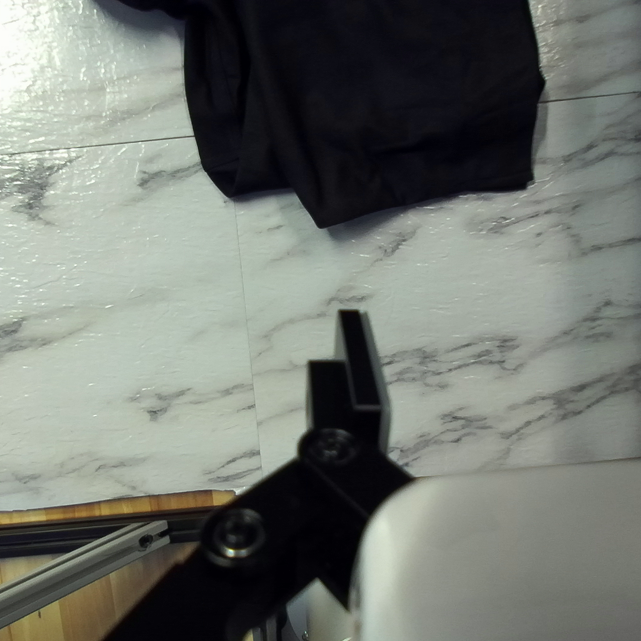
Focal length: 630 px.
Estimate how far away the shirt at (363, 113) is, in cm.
45.0
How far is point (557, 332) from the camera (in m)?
0.479
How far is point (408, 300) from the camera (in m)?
0.474
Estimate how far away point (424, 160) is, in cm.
45.7
